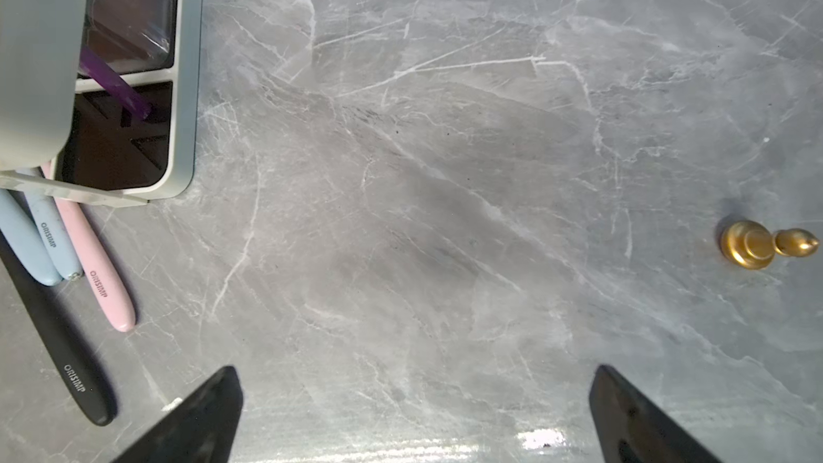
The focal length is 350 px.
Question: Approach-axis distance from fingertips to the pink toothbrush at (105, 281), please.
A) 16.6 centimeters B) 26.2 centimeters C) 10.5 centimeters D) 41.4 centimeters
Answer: C)

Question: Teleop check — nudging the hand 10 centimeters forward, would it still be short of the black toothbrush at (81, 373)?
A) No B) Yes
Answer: A)

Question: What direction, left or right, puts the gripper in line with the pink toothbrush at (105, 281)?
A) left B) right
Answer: A)

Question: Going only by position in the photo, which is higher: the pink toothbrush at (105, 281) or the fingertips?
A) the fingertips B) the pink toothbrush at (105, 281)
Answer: B)

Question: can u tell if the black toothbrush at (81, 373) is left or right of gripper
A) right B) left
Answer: B)

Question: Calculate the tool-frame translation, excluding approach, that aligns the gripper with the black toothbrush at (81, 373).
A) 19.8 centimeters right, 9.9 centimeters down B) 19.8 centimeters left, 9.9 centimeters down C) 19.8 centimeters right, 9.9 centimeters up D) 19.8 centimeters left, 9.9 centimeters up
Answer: B)

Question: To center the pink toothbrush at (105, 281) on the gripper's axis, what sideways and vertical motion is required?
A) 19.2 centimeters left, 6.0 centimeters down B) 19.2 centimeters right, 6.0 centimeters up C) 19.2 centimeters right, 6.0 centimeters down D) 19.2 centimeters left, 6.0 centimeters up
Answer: A)

